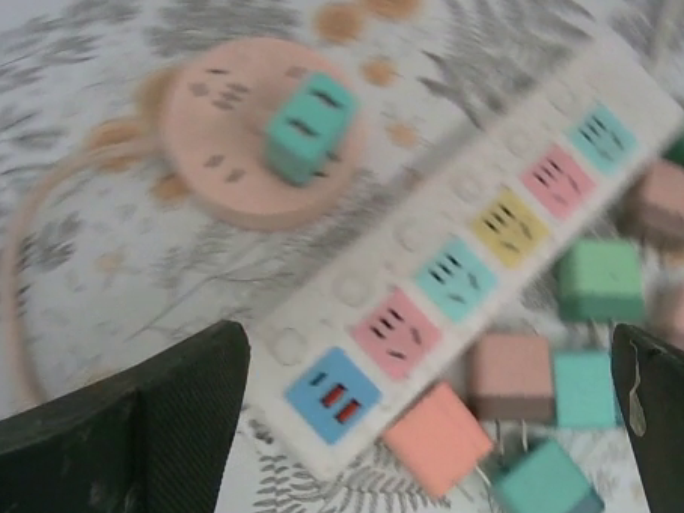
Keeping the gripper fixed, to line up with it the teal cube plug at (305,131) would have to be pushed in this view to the right.
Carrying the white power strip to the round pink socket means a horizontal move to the left in the frame.
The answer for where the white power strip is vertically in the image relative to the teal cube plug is down.
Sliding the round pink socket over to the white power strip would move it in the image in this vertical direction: down.
